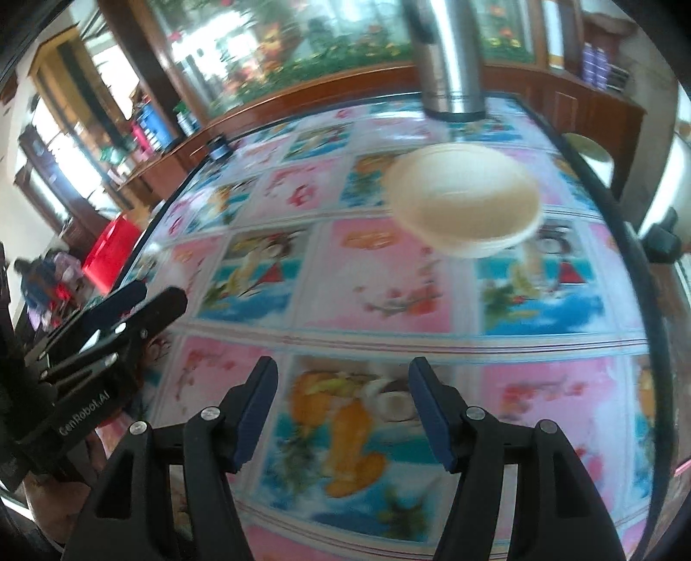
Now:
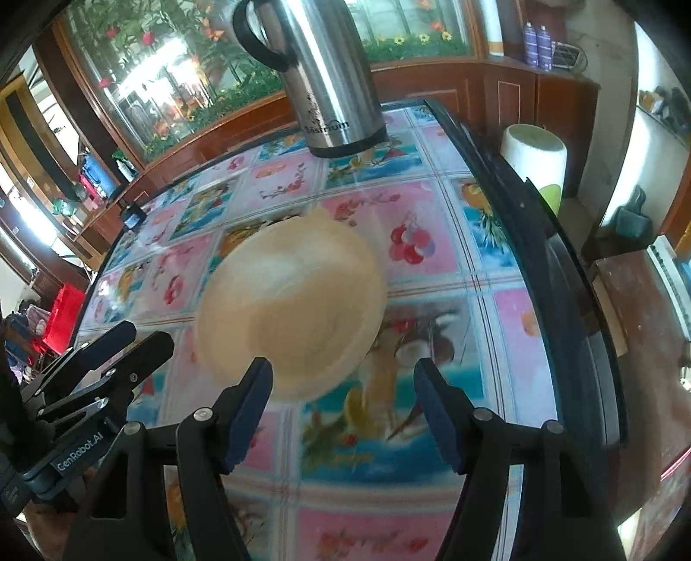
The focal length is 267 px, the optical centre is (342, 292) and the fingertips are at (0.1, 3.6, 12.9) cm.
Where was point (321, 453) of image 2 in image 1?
[498, 311]
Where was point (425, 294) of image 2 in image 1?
[547, 213]
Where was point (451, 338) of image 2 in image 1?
[568, 241]
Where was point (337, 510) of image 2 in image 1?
[516, 362]
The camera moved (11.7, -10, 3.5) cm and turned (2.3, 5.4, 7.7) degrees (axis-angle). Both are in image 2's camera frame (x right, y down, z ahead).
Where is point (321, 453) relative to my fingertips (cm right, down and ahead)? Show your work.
Match in image 1: (498, 311)
Lens distortion: too large to triangulate
Estimated depth ≈ 15.3 cm
Right of the camera ≈ -1.4 cm
Down from the camera ≈ 10.6 cm
From the fingertips = (right, down, depth) - fingertips = (-1.4, 10.6, 15.3) - (0.1, 3.6, 12.9) = (-1.5, 7.0, 2.4) cm
Would closing now pinch that exact spot? no
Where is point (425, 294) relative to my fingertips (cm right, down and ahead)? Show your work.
Match in image 1: (547, 213)
Lens distortion: too large to triangulate
Estimated depth ≈ 19.3 cm
Right of the camera ≈ 6.2 cm
Down from the camera ≈ 0.2 cm
From the fingertips = (right, down, depth) - fingertips = (6.2, 0.2, 19.3) - (0.1, 3.6, 12.9) = (6.1, -3.4, 6.4) cm
Would closing now pinch that exact spot? no
